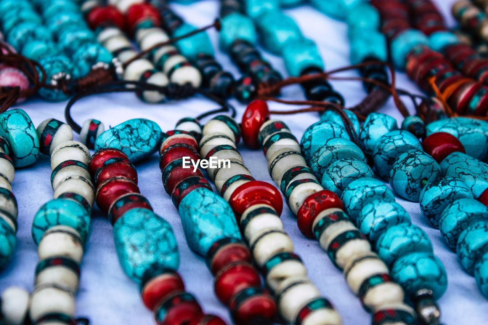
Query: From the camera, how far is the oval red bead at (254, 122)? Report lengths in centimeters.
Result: 23.3 cm.
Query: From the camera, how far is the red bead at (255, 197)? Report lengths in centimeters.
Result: 19.6 cm.
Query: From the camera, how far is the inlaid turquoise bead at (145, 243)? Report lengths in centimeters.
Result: 17.6 cm.
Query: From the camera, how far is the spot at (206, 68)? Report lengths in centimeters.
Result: 26.8 cm.
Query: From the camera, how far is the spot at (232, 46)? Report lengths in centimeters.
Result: 28.7 cm.
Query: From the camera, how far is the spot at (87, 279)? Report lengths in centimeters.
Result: 18.3 cm.
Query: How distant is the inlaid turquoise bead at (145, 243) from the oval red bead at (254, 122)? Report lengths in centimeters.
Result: 7.1 cm.
